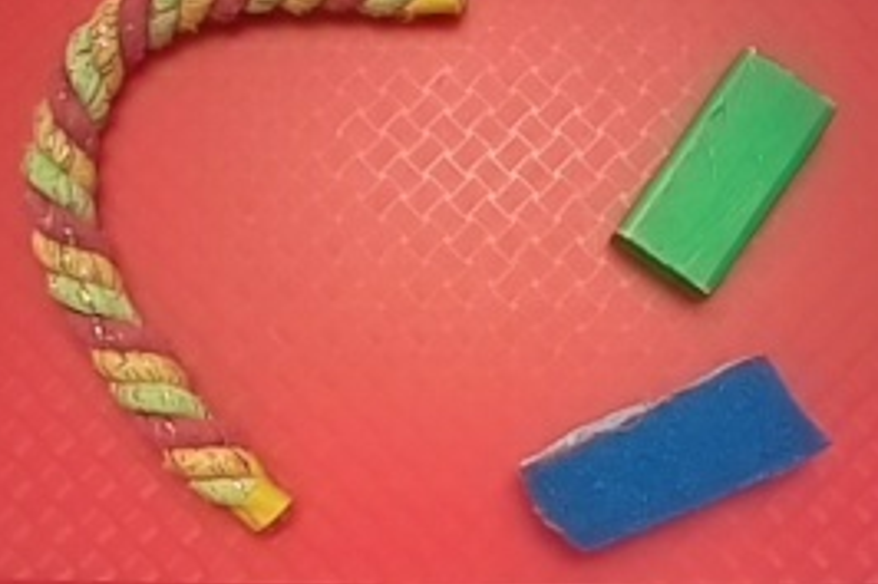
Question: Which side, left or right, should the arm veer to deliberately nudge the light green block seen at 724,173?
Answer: right

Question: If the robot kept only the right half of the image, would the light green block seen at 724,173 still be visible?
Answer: yes

